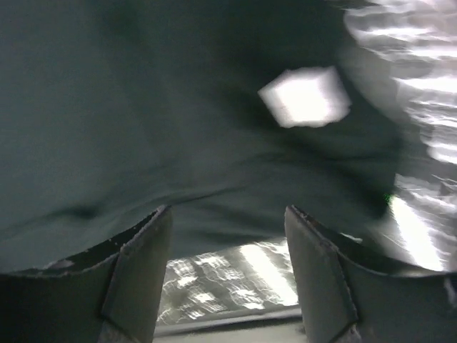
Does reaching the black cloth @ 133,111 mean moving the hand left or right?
I'm going with left.
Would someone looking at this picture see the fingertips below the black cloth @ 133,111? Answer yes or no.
Yes.
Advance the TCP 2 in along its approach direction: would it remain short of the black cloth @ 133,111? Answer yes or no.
Yes.
